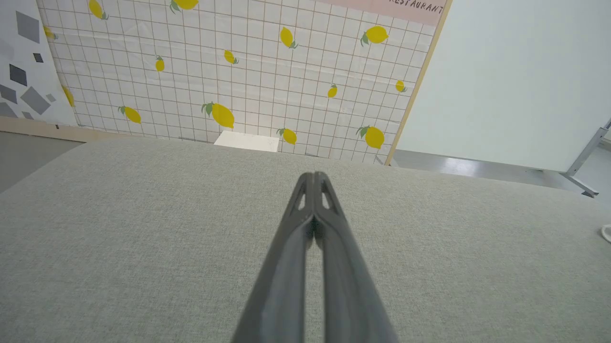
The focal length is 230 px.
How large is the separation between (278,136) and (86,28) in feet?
2.35

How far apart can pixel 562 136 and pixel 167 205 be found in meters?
1.75

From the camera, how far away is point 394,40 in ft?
2.46

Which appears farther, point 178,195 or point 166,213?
point 178,195

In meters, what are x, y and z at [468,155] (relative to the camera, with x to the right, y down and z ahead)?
(0.865, -0.038, 1.199)

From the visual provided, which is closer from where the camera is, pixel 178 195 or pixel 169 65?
pixel 178 195

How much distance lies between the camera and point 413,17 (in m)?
0.72

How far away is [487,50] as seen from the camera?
0.93 m

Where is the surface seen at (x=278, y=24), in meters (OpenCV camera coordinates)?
(-0.079, -0.434, 0.722)

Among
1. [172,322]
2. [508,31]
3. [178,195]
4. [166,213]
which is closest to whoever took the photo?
[172,322]

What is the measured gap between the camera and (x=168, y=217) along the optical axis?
0.25 m

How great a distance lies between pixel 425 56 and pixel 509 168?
96.1 centimetres

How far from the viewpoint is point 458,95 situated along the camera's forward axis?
1027 millimetres

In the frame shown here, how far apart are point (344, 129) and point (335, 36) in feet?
1.09

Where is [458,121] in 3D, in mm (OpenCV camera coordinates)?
(740, -199, 1095)

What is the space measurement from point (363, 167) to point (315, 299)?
0.27 metres

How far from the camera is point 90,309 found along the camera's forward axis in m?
0.16

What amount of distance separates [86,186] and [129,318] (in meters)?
0.20

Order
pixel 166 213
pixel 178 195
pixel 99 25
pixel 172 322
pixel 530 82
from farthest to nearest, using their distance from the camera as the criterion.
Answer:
pixel 530 82 > pixel 99 25 > pixel 178 195 > pixel 166 213 > pixel 172 322

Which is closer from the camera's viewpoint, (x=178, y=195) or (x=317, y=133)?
(x=178, y=195)

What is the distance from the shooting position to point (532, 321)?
8.02 inches

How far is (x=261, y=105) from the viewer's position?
86.4 centimetres

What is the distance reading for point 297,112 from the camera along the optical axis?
87.8 cm
